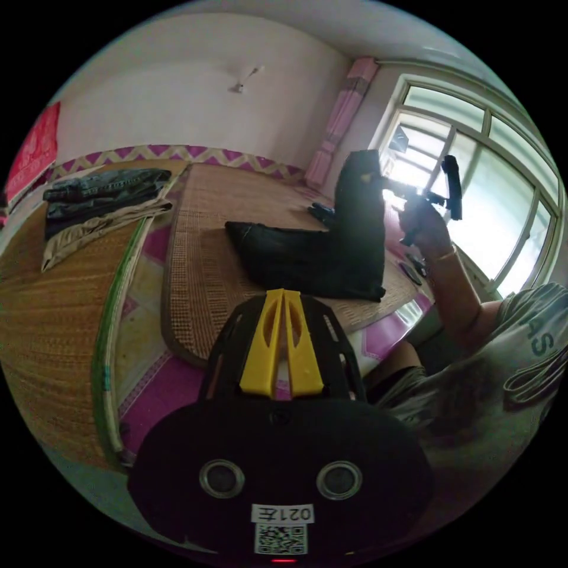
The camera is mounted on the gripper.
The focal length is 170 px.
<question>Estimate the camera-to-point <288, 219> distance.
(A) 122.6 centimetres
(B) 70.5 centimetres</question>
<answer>(B)</answer>
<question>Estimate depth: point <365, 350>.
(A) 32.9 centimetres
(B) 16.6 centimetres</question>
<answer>(A)</answer>
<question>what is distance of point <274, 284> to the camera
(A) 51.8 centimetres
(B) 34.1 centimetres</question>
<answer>(B)</answer>
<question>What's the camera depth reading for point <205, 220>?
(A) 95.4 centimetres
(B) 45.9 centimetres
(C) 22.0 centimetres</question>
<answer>(B)</answer>
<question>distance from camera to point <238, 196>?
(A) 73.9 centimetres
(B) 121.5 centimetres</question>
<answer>(A)</answer>
